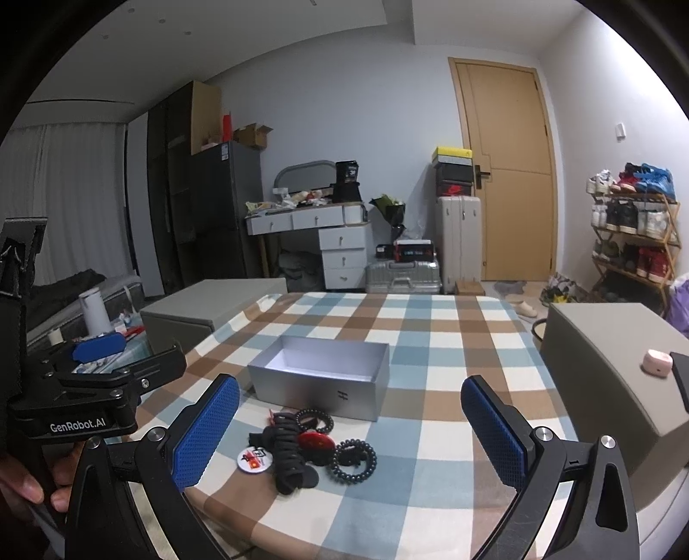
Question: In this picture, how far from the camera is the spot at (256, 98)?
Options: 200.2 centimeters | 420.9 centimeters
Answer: 200.2 centimeters

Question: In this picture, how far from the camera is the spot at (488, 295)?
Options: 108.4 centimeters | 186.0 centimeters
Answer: 186.0 centimeters

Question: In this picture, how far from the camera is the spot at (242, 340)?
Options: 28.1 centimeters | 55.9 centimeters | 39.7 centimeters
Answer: 55.9 centimeters

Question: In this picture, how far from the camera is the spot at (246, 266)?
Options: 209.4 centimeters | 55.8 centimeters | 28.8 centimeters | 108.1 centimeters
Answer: 209.4 centimeters

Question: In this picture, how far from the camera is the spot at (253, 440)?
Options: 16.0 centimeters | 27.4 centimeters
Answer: 27.4 centimeters

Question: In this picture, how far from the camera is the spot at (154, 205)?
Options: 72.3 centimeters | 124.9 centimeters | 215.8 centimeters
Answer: 215.8 centimeters

